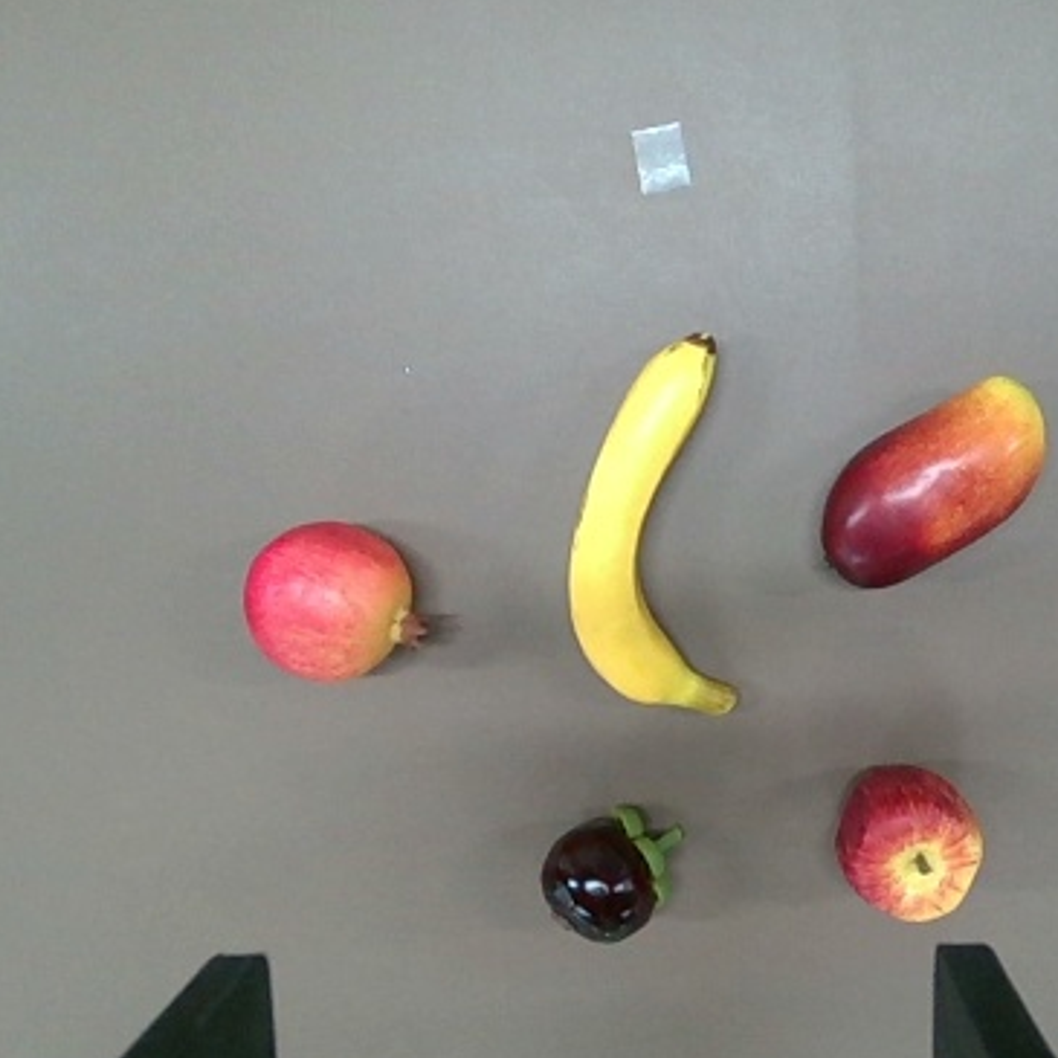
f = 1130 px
To move the red apple at pixel (908,842) toward the frame edge it is already nearest, should the wrist yaw right or left?
=> left
With only leftward moves allowed in the camera's view, which of the red apple at pixel (908,842) or the banana at pixel (624,642) should be moved to close the gap between them?
=> the red apple
After a quarter turn clockwise of the image, which of the red apple at pixel (908,842) or the banana at pixel (624,642) lies closer to the right edge?
=> the banana
